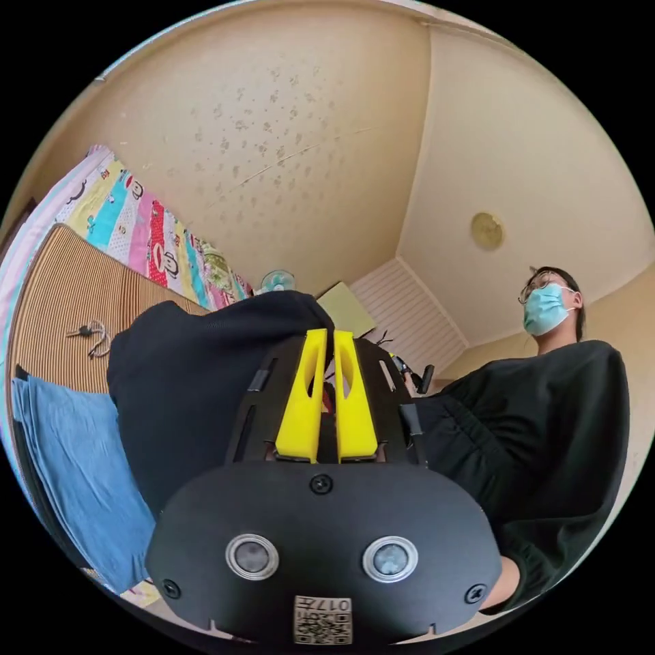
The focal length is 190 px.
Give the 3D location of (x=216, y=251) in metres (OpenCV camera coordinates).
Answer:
(-1.107, -0.806, 1.579)

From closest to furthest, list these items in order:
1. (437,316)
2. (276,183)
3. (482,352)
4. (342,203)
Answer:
1. (276,183)
2. (342,203)
3. (482,352)
4. (437,316)

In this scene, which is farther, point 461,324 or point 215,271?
point 461,324

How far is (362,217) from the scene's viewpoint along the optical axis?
2504 millimetres

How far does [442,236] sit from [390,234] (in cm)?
100.9

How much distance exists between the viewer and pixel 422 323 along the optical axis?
3.848m

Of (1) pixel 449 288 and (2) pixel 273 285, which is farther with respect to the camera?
(1) pixel 449 288

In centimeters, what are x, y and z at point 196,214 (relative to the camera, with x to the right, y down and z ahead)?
(-118.4, -105.5, 124.9)

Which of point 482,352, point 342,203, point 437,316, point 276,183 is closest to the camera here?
point 276,183

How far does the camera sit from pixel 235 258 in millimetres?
1966

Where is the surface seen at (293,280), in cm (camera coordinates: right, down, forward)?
(-46.1, -67.4, 234.6)

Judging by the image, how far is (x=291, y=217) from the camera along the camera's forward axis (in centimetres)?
192.0

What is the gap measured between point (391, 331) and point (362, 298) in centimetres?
94.9

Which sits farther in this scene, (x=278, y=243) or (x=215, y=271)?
(x=278, y=243)

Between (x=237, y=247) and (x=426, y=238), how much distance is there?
305.5 centimetres

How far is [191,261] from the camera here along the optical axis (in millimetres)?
1194

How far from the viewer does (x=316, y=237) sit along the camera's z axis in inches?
95.33

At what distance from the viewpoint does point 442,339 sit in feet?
12.242

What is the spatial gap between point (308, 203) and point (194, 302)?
5.381ft

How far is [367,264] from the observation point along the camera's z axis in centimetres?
384.6

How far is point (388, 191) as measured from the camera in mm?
2216

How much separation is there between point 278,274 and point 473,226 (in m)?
2.714

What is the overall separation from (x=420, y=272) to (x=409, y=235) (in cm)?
87.4
